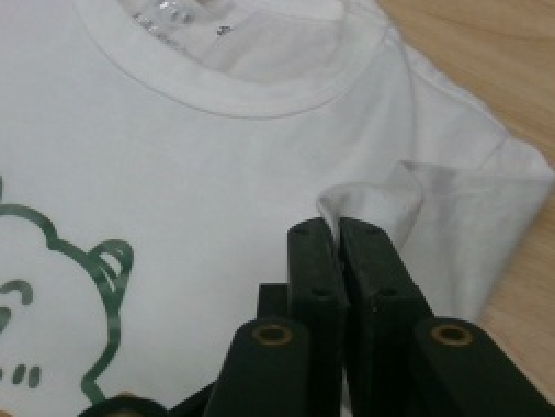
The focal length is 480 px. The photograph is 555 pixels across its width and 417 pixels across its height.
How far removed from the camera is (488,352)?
6.5 centimetres

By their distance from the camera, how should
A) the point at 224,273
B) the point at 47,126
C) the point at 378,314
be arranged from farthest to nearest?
the point at 47,126, the point at 224,273, the point at 378,314

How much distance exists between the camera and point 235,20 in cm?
19.3

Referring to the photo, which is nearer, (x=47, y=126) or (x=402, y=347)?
(x=402, y=347)

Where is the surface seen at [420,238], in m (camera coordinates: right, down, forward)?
(0.046, 0.010, 0.153)

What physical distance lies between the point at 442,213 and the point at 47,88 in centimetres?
15.1

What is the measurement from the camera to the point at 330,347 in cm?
7.7

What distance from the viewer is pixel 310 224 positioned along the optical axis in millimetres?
120

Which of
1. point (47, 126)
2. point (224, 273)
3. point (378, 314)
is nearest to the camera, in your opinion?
point (378, 314)

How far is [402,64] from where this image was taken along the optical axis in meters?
0.180

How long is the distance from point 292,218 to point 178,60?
78 mm

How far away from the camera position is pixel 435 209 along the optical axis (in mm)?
157

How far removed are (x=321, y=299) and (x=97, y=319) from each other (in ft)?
0.330

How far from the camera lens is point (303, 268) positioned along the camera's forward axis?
8.8 cm

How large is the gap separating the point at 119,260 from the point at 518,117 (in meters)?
0.153

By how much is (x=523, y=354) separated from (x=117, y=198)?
14.3 centimetres

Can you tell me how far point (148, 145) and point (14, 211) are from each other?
5.0 cm

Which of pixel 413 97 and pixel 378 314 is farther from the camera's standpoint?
pixel 413 97

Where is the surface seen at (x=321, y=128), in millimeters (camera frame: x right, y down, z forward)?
(16, -29, 175)

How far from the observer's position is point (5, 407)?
14.2 cm

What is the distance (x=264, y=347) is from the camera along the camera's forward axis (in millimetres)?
67

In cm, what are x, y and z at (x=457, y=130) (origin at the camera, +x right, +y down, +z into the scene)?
(6.4, -2.8, 16.8)

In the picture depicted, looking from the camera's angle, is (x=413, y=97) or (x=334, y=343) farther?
(x=413, y=97)
